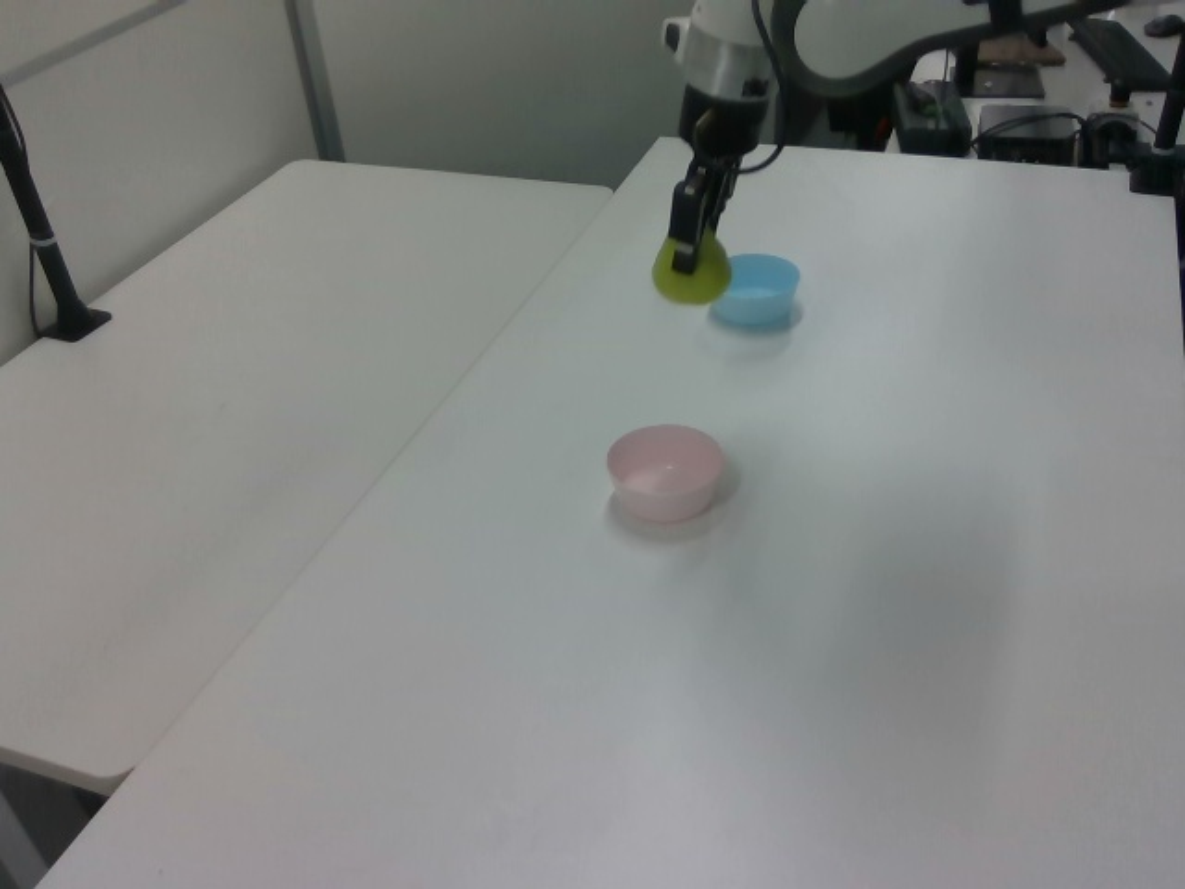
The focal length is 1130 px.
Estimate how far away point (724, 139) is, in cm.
98.2
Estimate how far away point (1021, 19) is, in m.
0.787
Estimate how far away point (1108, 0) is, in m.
0.772
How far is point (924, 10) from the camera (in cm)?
79.2
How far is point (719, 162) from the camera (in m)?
1.011
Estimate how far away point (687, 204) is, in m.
0.996
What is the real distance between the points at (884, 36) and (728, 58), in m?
0.160
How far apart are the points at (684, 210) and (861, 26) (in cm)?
25.1
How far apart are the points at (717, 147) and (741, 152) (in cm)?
2.4
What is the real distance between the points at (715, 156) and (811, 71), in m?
0.171
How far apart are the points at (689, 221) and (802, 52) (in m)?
0.214
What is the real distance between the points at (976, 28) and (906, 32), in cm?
4.8
